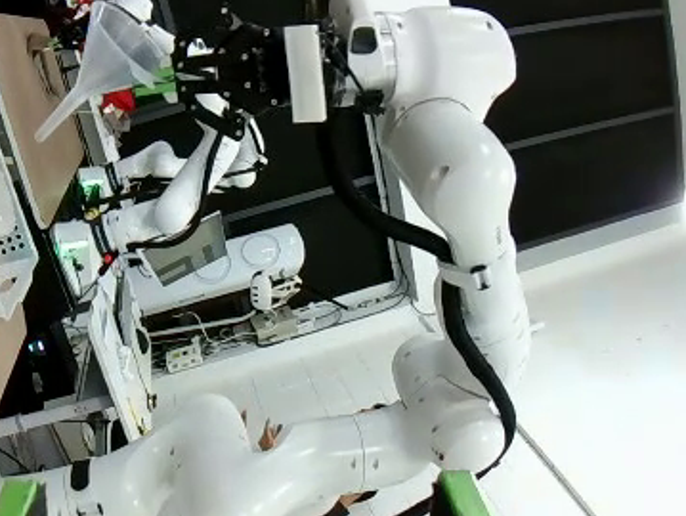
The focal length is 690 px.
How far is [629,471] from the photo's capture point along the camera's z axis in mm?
3091

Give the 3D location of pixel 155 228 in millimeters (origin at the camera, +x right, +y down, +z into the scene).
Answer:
(-512, -85, 1856)

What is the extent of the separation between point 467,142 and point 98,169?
230.1cm

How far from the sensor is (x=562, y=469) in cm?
319.8

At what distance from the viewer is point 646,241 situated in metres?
5.144

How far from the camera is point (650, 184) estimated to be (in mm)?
5301

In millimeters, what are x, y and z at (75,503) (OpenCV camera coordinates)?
(-330, 308, 782)

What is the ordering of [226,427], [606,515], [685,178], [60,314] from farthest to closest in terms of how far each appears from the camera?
[685,178]
[606,515]
[60,314]
[226,427]

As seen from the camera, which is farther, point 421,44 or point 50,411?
point 50,411

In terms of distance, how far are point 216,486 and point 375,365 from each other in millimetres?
3784

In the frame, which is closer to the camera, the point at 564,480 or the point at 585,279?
the point at 564,480

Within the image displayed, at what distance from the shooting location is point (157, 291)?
319.4 centimetres

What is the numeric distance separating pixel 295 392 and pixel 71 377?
73.57 inches

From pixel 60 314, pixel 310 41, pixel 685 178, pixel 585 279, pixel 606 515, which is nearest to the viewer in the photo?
pixel 310 41

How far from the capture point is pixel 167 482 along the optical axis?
83.1 centimetres

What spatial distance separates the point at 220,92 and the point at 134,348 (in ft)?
6.537

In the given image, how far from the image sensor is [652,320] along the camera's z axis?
419.0 cm

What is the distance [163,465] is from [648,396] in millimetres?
3363

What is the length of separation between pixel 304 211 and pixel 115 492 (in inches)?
153.94

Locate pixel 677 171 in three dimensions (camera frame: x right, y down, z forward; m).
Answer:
(2.817, -0.746, 5.339)

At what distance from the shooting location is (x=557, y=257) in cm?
514.0

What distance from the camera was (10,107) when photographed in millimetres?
1602
